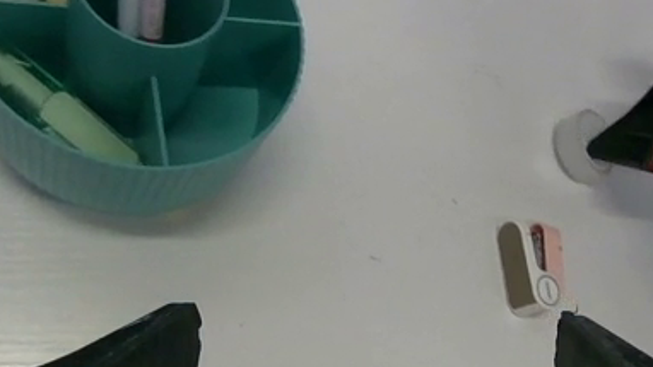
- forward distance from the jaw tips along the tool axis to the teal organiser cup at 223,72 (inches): 8.4
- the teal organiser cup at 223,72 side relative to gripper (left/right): left
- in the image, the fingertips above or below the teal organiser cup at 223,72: below
